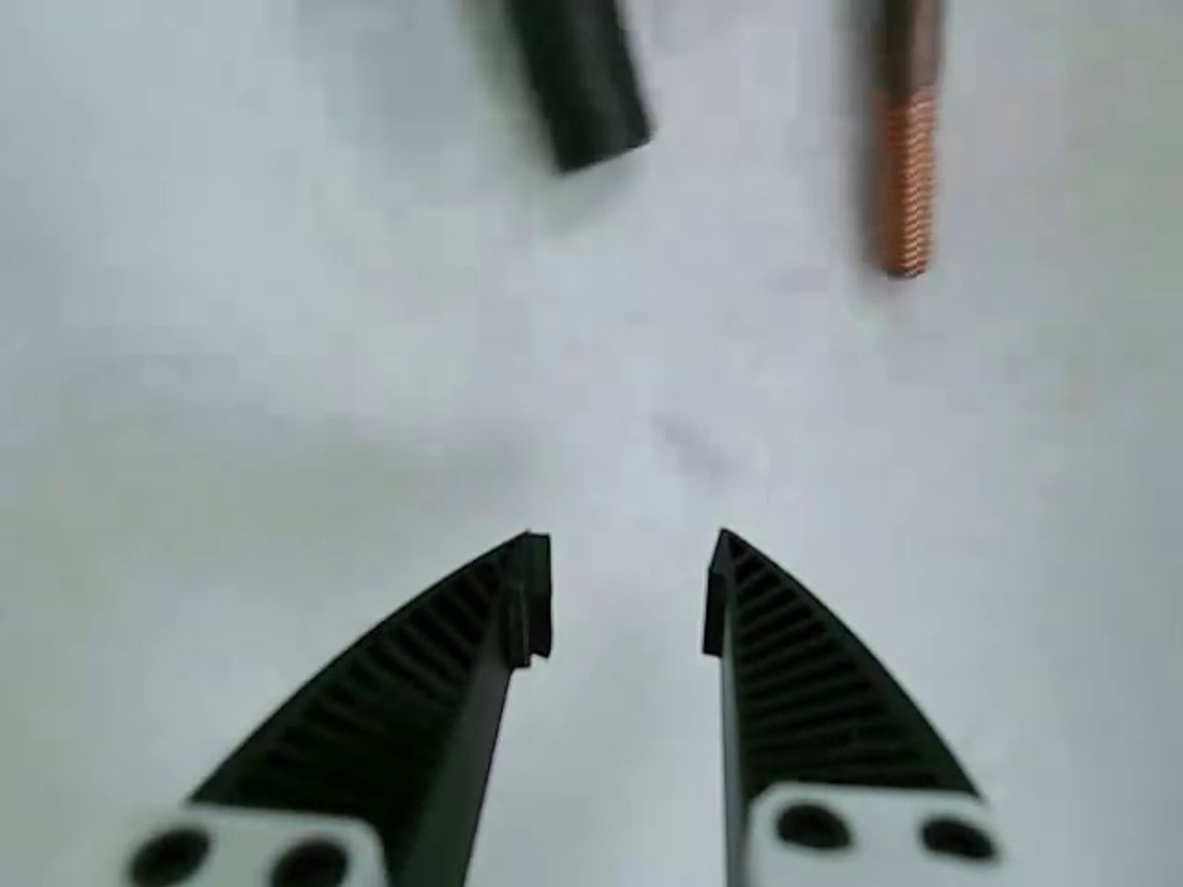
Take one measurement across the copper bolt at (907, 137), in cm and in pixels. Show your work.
Real size: about 1.1 cm
Opposite edges: (871, 136), (934, 139)
Apparent size = sqrt((934 - 871)^2 + (139 - 136)^2) = 63 px
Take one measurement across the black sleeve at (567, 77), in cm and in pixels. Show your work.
Real size: about 1.8 cm
Opposite edges: (529, 89), (632, 59)
Apparent size = sqrt((632 - 529)^2 + (89 - 59)^2) = 107 px
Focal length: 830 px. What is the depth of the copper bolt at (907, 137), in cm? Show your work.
Depth = focal length * real size / apparent size = 830 * 1.1 / 63 = 14.5 cm
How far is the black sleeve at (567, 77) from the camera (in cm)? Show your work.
Depth = focal length * real size / apparent size = 830 * 1.8 / 107 = 14.0 cm
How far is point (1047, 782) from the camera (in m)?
0.187
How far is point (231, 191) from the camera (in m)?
0.161
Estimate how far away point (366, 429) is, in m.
0.173
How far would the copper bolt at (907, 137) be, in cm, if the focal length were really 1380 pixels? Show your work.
Depth = focal length * real size / apparent size = 1380 * 1.1 / 63 = 24.1 cm
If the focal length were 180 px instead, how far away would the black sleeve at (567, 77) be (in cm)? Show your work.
Depth = focal length * real size / apparent size = 180 * 1.8 / 107 = 3.0 cm
